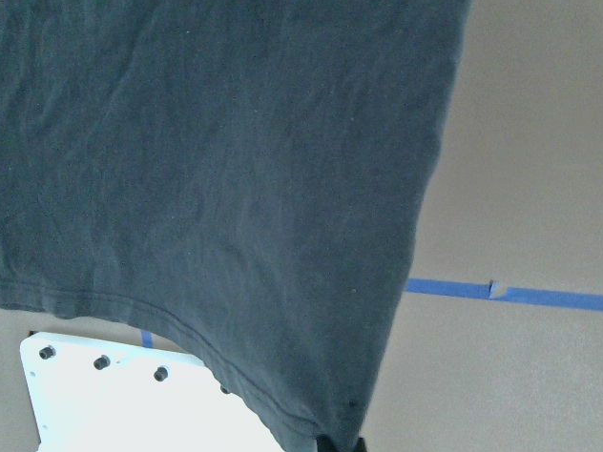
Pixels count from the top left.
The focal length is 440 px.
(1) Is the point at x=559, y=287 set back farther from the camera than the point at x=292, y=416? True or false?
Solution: True.
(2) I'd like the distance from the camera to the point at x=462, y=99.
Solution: 9.9 inches.
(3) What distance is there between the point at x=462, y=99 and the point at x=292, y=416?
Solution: 7.6 inches.
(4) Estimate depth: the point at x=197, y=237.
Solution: 11.9 inches.
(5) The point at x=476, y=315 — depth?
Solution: 11.0 inches.
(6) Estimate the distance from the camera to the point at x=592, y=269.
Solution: 10.0 inches.
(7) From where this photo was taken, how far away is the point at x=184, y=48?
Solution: 11.3 inches.
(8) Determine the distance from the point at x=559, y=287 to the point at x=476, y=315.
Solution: 2.0 inches.
